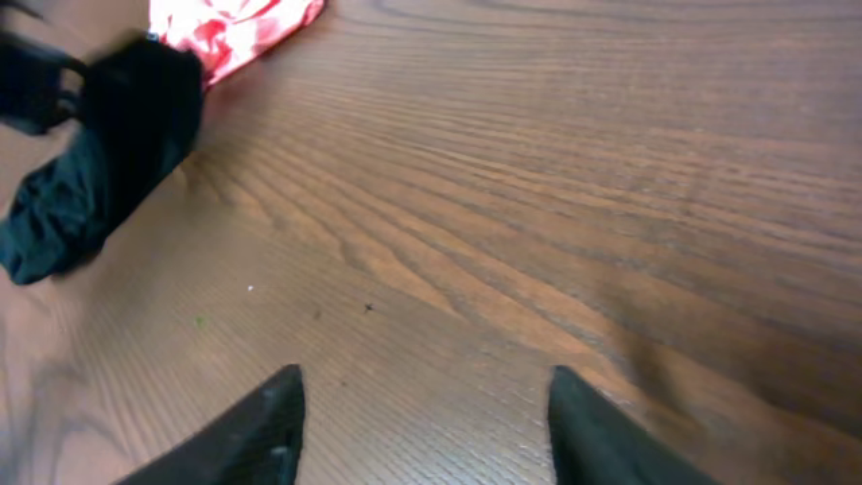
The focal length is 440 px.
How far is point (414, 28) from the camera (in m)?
0.364
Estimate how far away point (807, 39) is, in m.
0.200
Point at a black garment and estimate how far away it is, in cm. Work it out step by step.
Location: (78, 196)
Endpoints: (41, 277), (172, 50)
Size in pixels = √((172 - 41)² + (277 - 50)²) = 262 px
Actual size ≈ 27.6 cm
Distance from the camera = focal length × actual size / size in pixels = 440 × 27.6 / 262 = 46.4 cm
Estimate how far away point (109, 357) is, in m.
0.359
